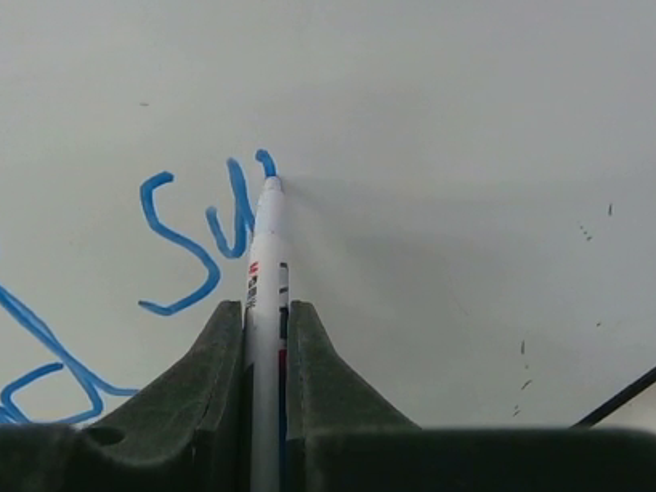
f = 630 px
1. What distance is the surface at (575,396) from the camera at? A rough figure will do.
I'd estimate 24 cm.
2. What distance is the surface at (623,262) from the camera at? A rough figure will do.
I'd estimate 21 cm.
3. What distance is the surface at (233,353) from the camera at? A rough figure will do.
I'd estimate 11 cm.
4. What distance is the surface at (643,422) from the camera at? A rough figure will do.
I'd estimate 26 cm.
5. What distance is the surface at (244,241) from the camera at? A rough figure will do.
I'd estimate 19 cm.
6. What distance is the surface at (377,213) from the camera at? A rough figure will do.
I'd estimate 19 cm.
